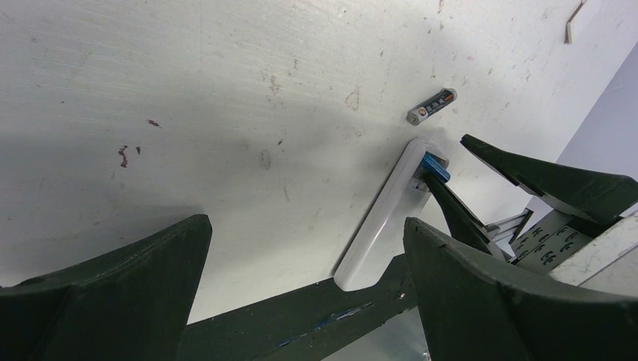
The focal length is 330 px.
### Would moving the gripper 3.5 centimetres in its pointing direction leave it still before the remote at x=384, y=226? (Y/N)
Y

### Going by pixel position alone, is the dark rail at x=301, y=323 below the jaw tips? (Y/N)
Y

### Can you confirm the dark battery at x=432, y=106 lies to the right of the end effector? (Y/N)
Y

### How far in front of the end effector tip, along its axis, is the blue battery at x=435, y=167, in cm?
about 7.8 centimetres

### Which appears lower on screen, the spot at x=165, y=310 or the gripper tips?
the spot at x=165, y=310

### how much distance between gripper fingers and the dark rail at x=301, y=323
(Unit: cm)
about 16.7 centimetres

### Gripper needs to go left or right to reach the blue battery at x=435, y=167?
right

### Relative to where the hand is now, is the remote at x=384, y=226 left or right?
right

